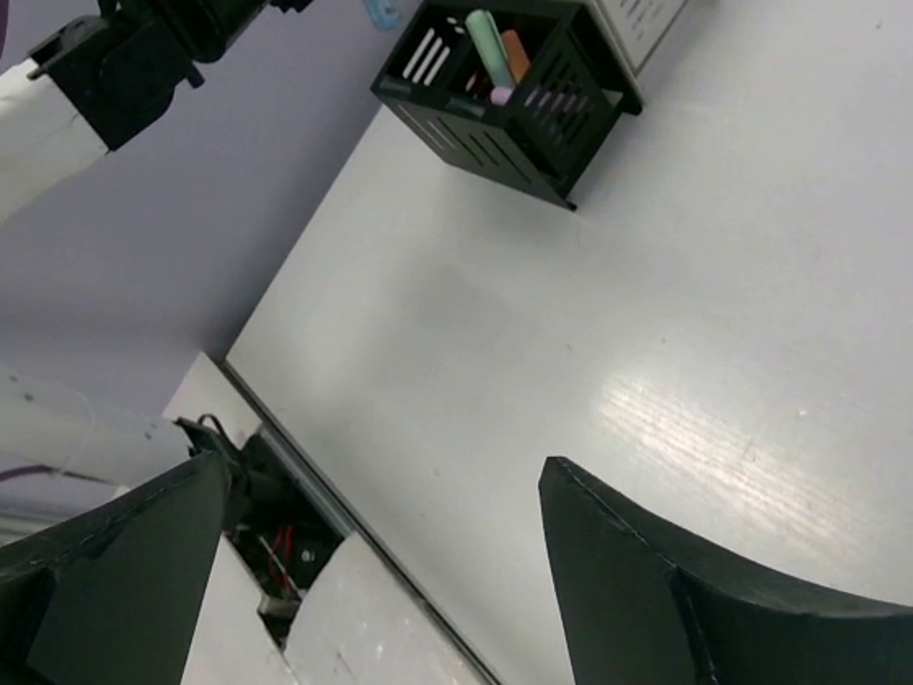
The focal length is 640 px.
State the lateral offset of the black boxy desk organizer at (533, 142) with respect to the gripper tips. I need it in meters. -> 0.107 m to the right
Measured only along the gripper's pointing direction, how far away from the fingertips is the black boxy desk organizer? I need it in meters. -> approx. 0.403 m
